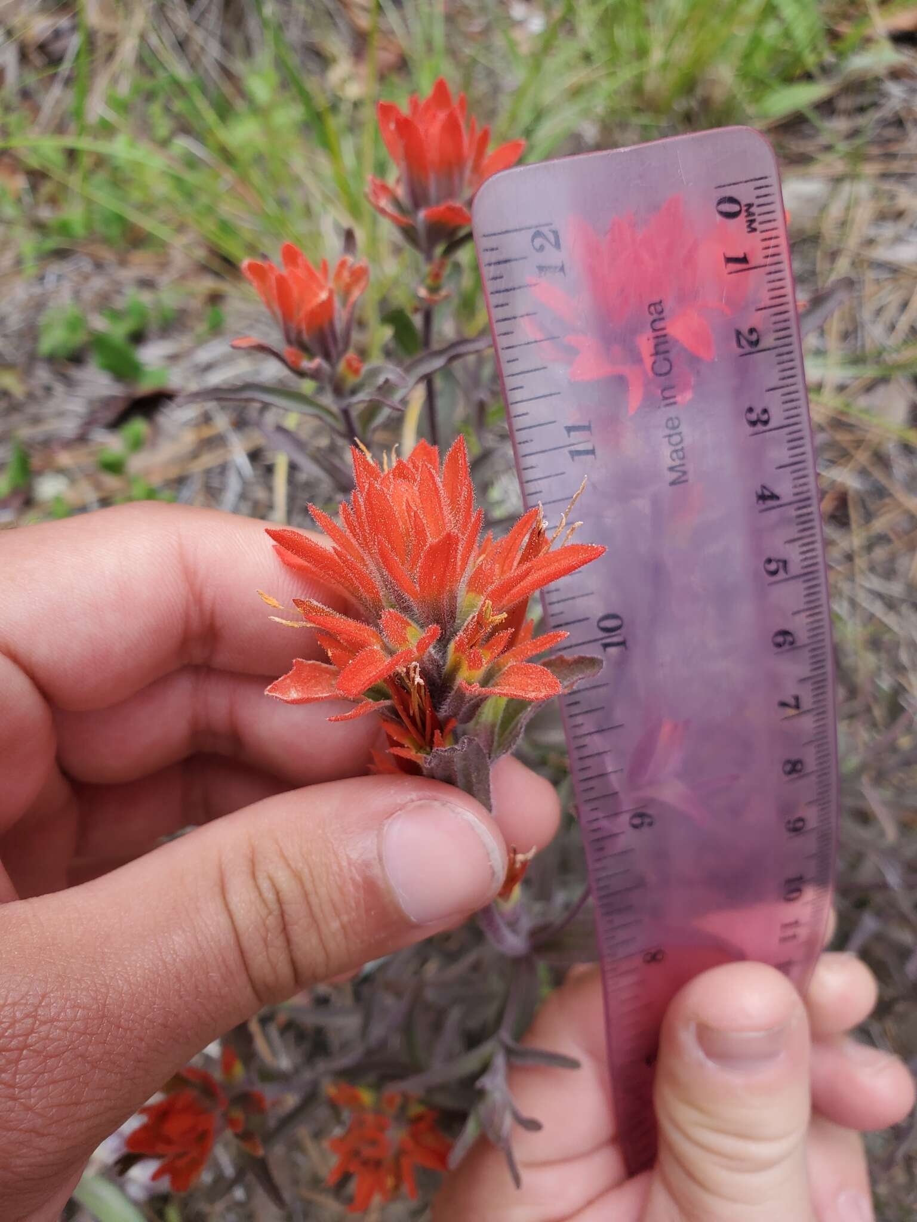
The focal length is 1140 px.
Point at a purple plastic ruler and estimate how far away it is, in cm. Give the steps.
Location: (679, 567)
Endpoints: (634, 149), (649, 1161)
Apparent size = √((649 - 634)² + (1161 - 149)²) = 1012 px
Actual size ≈ 13.8 cm
Depth = focal length × actual size / apparent size = 1140 × 13.8 / 1012 = 15.5 cm
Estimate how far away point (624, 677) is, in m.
0.156
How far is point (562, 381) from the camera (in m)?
0.150
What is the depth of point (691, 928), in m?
0.170
